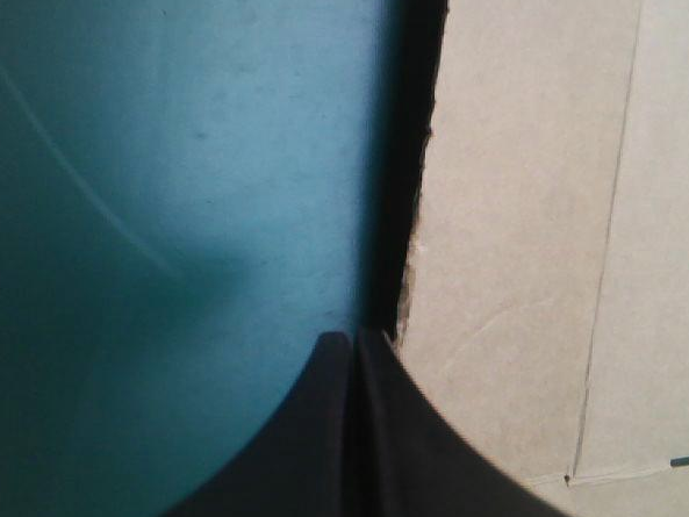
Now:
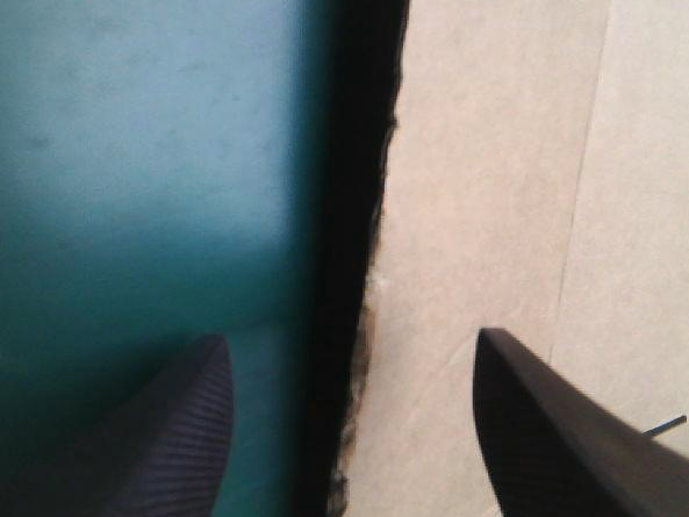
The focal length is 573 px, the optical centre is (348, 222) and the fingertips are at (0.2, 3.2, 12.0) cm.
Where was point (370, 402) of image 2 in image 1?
[411, 340]
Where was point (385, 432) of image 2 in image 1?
[424, 370]
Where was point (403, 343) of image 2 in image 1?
[440, 300]
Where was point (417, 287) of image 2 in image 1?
[451, 258]
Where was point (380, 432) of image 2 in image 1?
[420, 368]
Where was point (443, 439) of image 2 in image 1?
[478, 394]
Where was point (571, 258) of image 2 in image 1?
[608, 269]
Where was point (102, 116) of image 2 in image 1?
[239, 122]
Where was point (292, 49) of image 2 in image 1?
[364, 86]
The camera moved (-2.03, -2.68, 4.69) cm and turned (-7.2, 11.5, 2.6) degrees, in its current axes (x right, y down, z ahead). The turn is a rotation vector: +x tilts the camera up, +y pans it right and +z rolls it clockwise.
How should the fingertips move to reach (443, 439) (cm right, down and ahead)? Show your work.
In image 1: (478, 394)
Lens distortion: small
With the camera's turn undone = (478, 394) rotated by (7.2, -11.5, -2.6) degrees = (364, 311)
Shift in y = 311 - 439 = -128 px
Pixels from centre = 311 - 222 = 89 px
Depth = (focal length * move down - pixels from centre * move ahead) / shift = (573 * (-2.68) - 89 * 4.69) / (-128) = (-1535.64 - 417.41) / (-128) = -1953.05 / (-128) = 15.3 cm
Right of the camera = (x - centre x) * depth / focal length = (443 - 348) * 15.3 / 573 = 2.5 cm
Down from the camera = (y - centre y) * depth / focal length = (439 - 222) * 15.3 / 573 = 5.8 cm
From the fingertips = (right, down, depth) - fingertips = (2.5, 5.8, 15.3) - (0.2, 3.2, 12.0) = (2.3, 2.6, 3.3) cm
Between the fingers? no
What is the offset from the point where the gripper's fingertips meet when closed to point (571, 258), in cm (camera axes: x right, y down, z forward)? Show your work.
In image 1: (608, 269)
Lens distortion: small
With the camera's turn undone = (608, 269) rotated by (7.2, -11.5, -2.6) degrees = (479, 187)
Shift in x = 479 - 571 = -92 px
Pixels from centre = 479 - 348 = 131 px
Depth = (focal length * move right - pixels from centre * move ahead) / shift = (573 * (-2.03) - 131 * 4.69) / (-92) = (-1163.19 - 614.39) / (-92) = -1777.58 / (-92) = 19.3 cm
Right of the camera = (x - centre x) * depth / focal length = (571 - 348) * 19.3 / 573 = 7.5 cm
Down from the camera = (y - centre y) * depth / focal length = (258 - 222) * 19.3 / 573 = 1.2 cm
From the fingertips = (right, down, depth) - fingertips = (7.5, 1.2, 19.3) - (0.2, 3.2, 12.0) = (7.3, -2.0, 7.3) cm
Between the fingers? no
